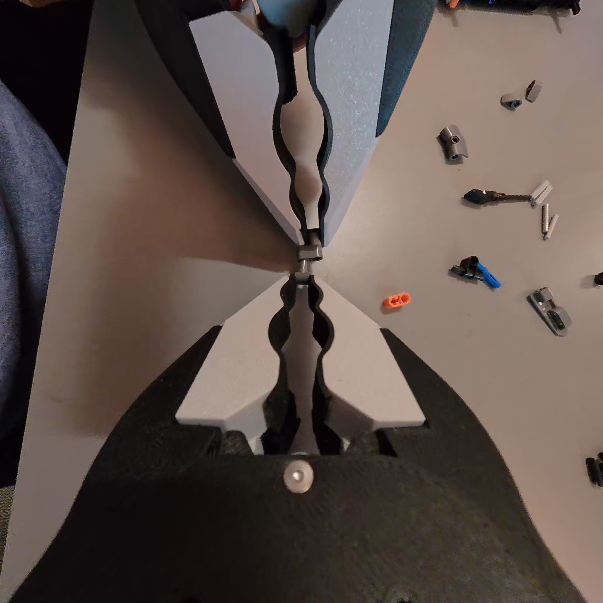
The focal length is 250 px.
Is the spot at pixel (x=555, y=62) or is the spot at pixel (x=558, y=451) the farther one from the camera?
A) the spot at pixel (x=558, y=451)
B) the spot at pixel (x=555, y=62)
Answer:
B
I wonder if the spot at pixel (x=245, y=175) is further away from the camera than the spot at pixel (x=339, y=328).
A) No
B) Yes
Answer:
B
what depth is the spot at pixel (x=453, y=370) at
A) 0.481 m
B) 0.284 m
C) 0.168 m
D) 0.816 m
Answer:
C
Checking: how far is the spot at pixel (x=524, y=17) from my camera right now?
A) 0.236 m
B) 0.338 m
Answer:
A
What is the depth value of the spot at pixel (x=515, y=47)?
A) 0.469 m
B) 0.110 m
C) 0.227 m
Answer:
C
